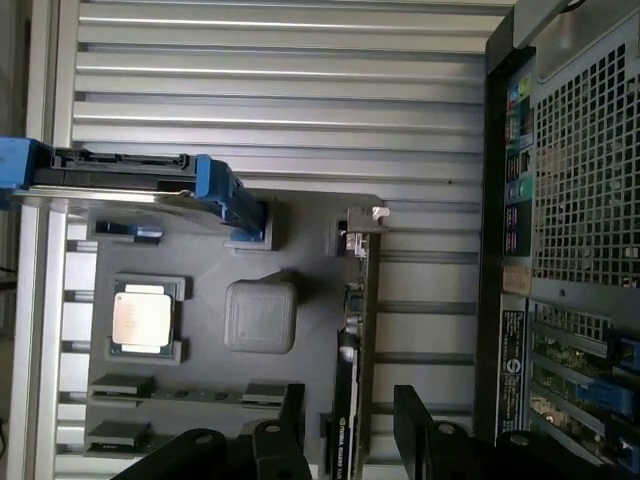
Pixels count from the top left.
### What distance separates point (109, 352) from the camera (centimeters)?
about 28.8 centimeters

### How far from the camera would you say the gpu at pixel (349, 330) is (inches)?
about 9.1 inches

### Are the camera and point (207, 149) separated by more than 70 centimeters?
no

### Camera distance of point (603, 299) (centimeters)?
about 18.3 centimeters

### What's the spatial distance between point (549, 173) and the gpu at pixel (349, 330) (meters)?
about 0.153 meters

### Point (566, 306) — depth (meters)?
about 0.212 meters

